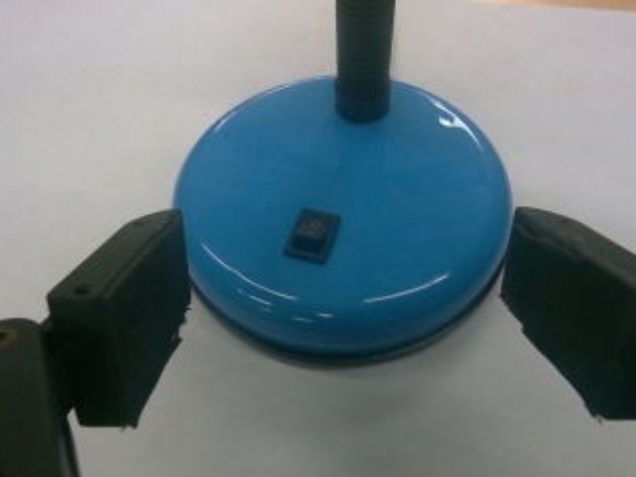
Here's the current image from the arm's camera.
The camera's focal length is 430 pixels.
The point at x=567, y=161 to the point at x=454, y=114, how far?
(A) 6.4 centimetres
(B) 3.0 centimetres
A
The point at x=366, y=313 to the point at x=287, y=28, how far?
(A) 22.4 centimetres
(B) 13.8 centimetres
A
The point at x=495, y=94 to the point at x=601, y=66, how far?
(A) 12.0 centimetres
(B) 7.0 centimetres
B
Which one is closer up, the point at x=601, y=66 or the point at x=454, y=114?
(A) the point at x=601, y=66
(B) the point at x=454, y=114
B
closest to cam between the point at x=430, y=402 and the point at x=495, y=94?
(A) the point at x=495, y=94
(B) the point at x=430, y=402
B
